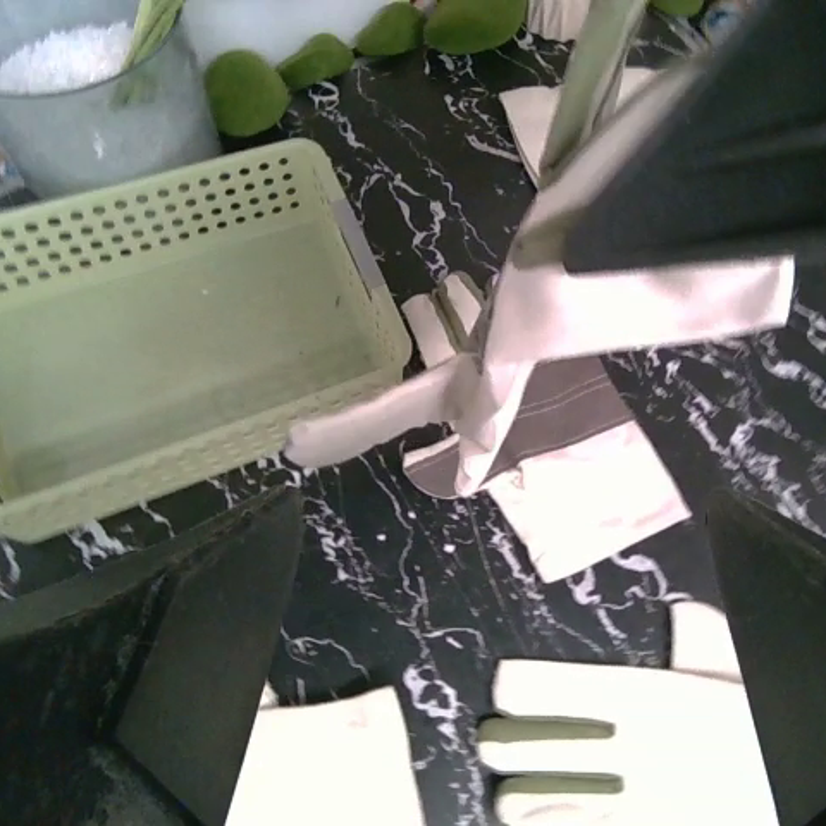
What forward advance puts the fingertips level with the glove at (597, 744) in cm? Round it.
4 centimetres
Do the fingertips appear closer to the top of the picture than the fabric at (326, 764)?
yep
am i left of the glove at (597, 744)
yep
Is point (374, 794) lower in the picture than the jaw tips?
yep
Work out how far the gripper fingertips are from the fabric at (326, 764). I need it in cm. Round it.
34 centimetres
